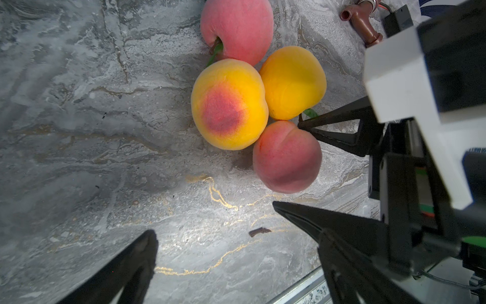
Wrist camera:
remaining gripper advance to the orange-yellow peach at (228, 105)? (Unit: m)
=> Roughly 0.077 m.
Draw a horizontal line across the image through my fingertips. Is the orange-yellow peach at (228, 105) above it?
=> Yes.
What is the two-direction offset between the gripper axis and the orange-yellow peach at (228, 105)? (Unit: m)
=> 0.009 m left; 0.052 m up.
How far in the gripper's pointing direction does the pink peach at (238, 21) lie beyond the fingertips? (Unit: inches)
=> Roughly 4.9 in.
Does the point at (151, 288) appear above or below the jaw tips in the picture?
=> Below.
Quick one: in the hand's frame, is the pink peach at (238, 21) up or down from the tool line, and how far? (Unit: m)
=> 0.111 m up.
